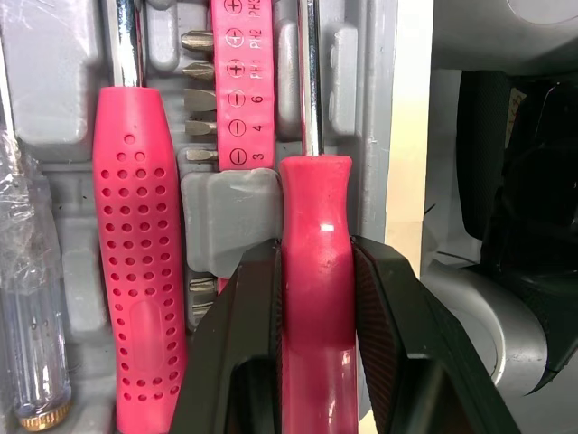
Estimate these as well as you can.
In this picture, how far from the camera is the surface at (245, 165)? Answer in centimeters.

About 10.9 cm

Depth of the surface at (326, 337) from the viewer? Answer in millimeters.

About 85 mm

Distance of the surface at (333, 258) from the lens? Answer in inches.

About 3.3 in

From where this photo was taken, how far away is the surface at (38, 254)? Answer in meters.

About 0.108 m

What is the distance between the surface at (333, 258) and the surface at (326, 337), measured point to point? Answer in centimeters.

About 1.9 cm

